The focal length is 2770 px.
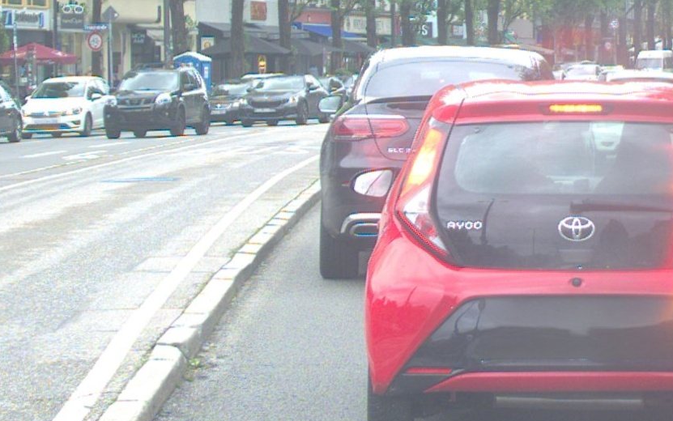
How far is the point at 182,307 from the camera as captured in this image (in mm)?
16320

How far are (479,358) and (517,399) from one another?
216 millimetres

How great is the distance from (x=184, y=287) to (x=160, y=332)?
107 inches

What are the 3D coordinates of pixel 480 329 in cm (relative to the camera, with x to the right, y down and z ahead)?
(53, 44, 1032)

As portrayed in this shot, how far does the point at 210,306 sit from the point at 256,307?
2.75 ft

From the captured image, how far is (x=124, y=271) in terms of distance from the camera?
62.7 ft

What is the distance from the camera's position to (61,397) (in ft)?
40.2

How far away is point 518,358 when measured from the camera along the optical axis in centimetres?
1022

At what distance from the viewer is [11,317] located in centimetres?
1586

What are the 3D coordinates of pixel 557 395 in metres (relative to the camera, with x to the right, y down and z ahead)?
(0.82, 0.68, 10.27)

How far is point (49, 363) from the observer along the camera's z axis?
1374cm

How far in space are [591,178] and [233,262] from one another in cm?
983

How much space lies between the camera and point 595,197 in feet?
33.9

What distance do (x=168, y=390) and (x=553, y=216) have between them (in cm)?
283

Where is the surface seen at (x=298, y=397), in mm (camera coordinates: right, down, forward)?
(-177, 868, 13075)

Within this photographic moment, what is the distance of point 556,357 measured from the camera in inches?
405

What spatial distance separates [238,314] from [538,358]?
19.2ft

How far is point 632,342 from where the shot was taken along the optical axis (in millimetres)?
10322
